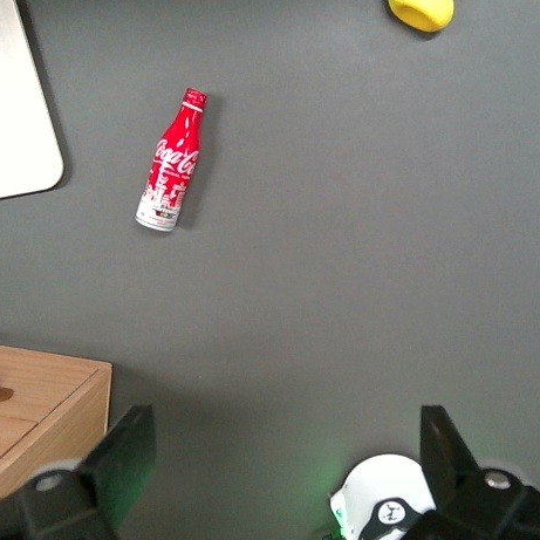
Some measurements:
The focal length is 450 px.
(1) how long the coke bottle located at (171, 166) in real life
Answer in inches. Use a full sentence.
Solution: Judging from the image, the coke bottle located at (171, 166) is about 7.4 in long.
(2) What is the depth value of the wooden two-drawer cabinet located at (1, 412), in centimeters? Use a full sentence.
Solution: The wooden two-drawer cabinet located at (1, 412) lies at roughly 53.3 cm from the camera.
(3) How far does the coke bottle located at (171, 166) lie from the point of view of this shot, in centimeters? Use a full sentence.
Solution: Seen from the camera, the coke bottle located at (171, 166) lies at a depth of 57.8 cm.
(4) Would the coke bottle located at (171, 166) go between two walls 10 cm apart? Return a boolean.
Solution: True
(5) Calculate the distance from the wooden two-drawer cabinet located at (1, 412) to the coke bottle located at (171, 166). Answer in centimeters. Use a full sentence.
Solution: The 3D distance between the wooden two-drawer cabinet located at (1, 412) and the coke bottle located at (171, 166) comes to 36.0 cm.
